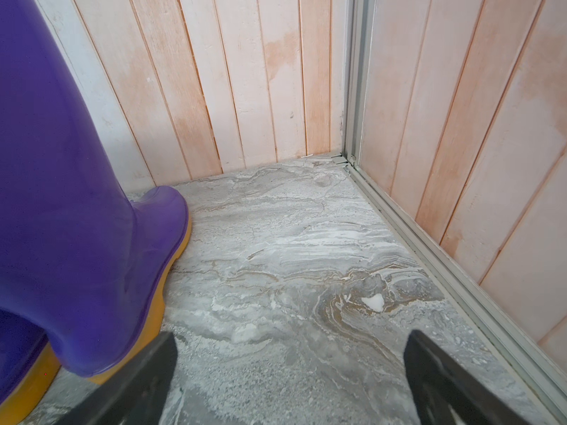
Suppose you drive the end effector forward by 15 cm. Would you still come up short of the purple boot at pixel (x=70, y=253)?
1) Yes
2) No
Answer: 2
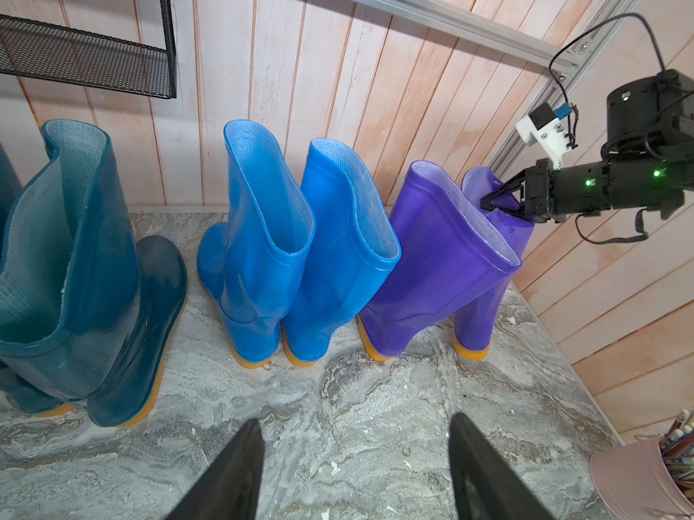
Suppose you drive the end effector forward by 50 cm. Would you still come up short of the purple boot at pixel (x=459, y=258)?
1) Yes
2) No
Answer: 2
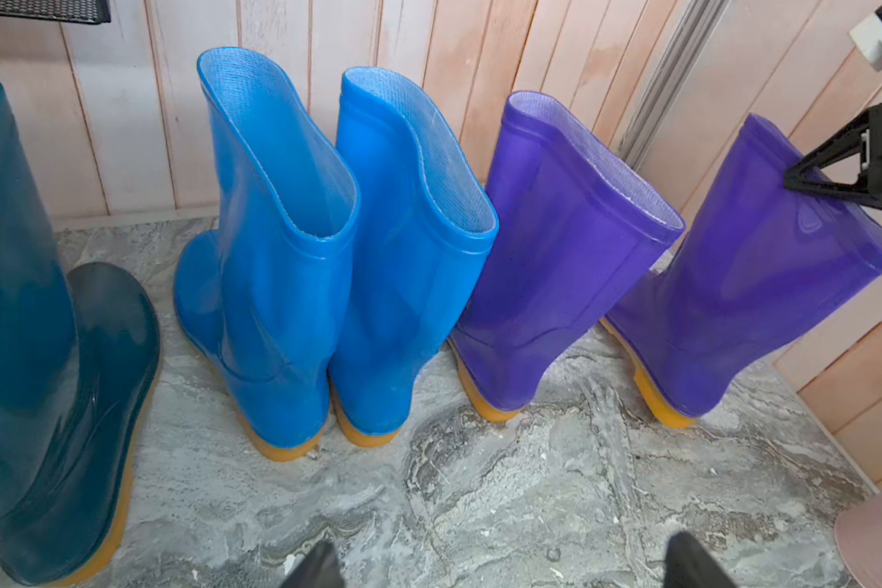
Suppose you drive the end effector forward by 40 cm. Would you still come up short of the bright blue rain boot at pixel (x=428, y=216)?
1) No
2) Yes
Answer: 1
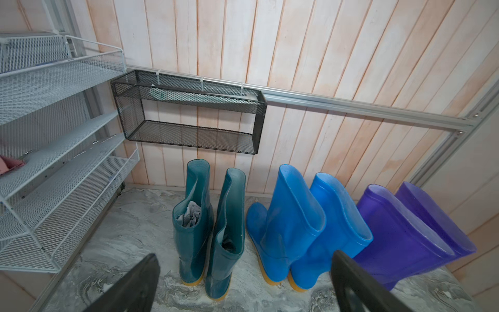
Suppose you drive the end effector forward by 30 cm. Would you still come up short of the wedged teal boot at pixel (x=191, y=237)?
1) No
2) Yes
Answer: 1
